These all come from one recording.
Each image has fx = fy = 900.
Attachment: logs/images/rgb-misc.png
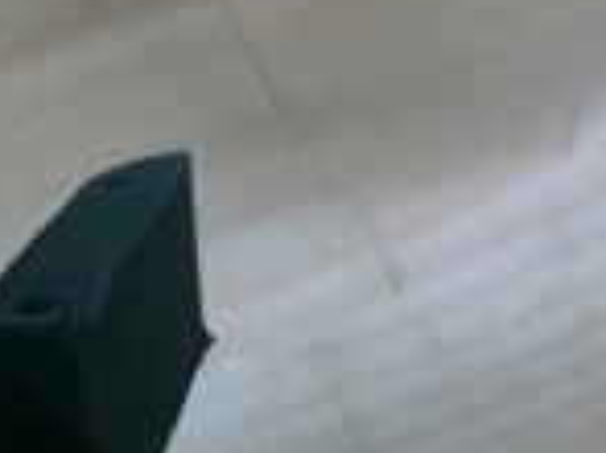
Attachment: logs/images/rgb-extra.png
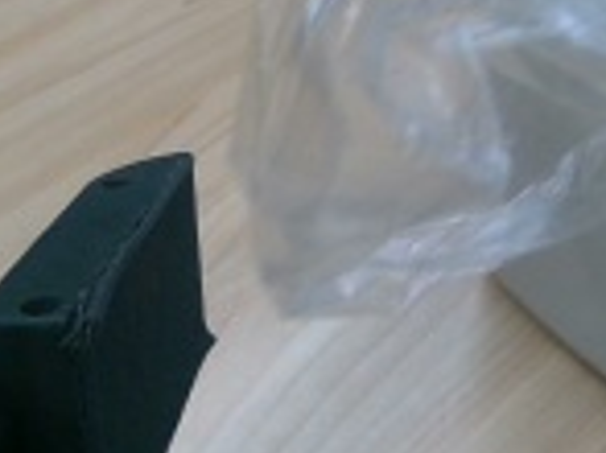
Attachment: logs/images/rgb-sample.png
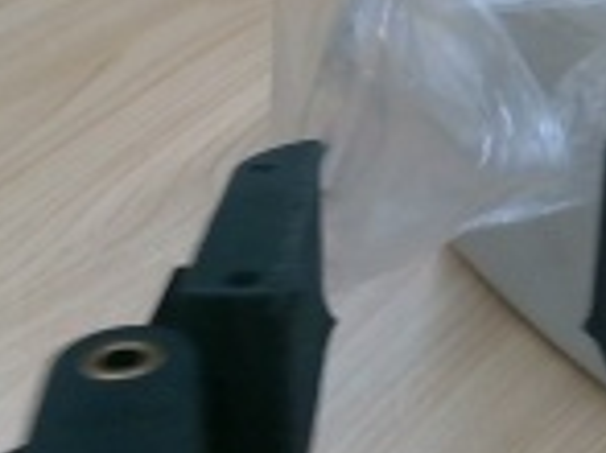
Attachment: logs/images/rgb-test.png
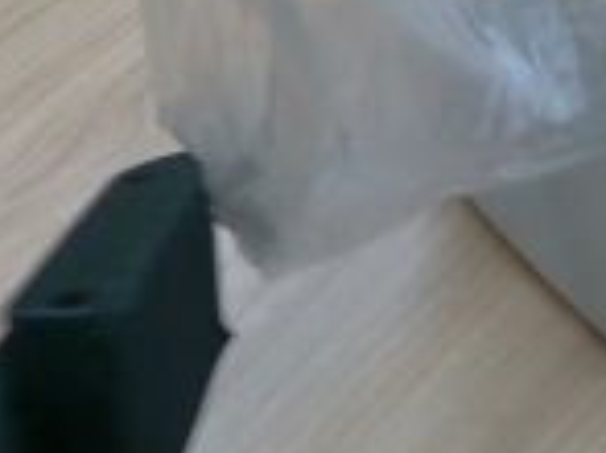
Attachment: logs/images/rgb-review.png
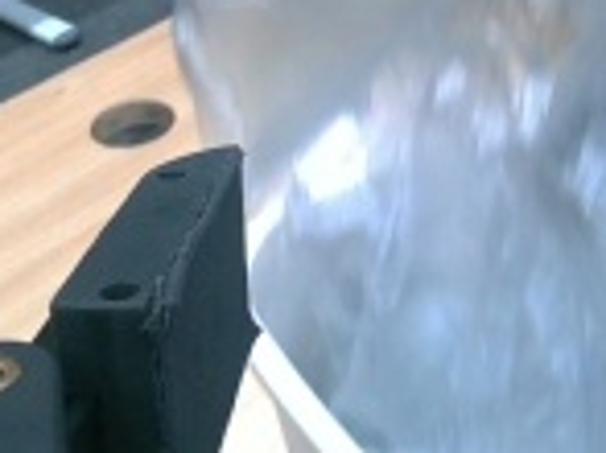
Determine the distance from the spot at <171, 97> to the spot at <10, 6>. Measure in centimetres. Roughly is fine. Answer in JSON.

{"result_cm": 170}

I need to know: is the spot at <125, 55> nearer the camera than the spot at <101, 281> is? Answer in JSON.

{"result": false}

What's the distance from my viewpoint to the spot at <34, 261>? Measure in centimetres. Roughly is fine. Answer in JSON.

{"result_cm": 45}

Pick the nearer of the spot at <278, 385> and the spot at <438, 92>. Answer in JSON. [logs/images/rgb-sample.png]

{"result": "spot at <278, 385>"}

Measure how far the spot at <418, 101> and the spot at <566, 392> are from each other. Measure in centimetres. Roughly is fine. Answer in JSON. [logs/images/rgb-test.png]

{"result_cm": 12}

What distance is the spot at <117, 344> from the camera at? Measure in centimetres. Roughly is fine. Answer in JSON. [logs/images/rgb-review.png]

{"result_cm": 8}

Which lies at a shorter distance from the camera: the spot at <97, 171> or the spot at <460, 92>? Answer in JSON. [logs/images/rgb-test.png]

{"result": "spot at <460, 92>"}

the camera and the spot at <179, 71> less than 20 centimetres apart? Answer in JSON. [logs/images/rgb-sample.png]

{"result": false}

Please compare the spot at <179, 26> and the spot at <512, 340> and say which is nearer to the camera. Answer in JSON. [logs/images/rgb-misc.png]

{"result": "spot at <512, 340>"}

